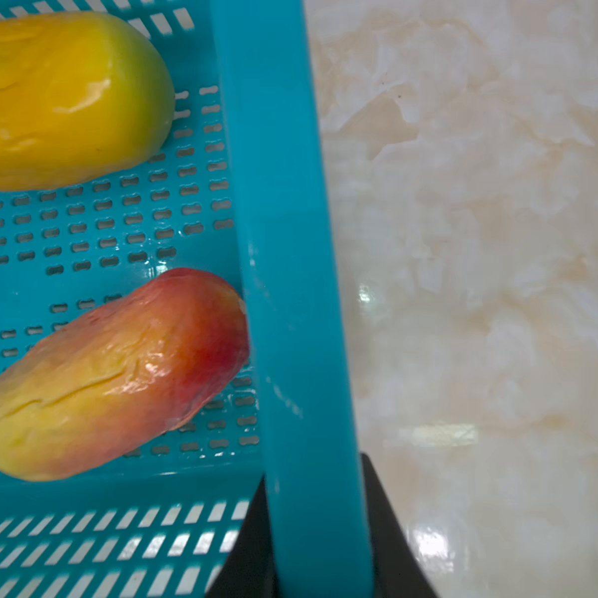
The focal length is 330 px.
Q1. In the wrist camera image, what side-to-side and up-down translation aligns the tool tip with the yellow mango located at <22, 100>? Reply in plain English.
A1. I'd say 10.6 centimeters to the left and 9.0 centimeters up.

Q2. In the wrist camera image, what side-to-side and up-down translation aligns the tool tip with the red-yellow mango located at <110, 377>? Reply in plain English.
A2. I'd say 7.0 centimeters to the left and 1.7 centimeters up.

Q3. Is the yellow mango located at <22, 100> still farther away than 3 centimeters along the line the tool tip is pointing? (Y/N)
A3. Y

